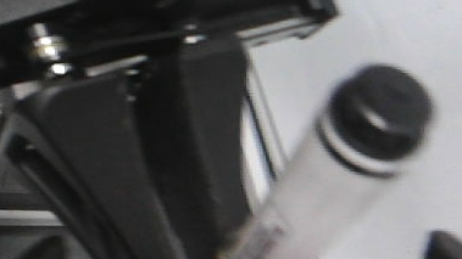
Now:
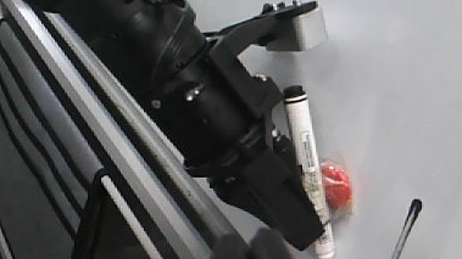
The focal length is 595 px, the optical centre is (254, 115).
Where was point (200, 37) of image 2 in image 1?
moved
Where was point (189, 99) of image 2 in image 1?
moved
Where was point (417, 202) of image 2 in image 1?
out of view
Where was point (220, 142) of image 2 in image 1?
moved
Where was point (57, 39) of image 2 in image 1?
hidden
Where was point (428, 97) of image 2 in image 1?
out of view
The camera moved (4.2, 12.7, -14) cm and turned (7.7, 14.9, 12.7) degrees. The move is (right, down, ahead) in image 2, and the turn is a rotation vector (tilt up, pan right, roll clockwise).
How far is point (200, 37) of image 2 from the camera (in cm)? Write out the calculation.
In image 1: it moved, so can't triangulate
Depth by eye ≈ 34.4 cm
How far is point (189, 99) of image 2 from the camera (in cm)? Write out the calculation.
In image 1: it moved, so can't triangulate
Depth by eye ≈ 33.7 cm
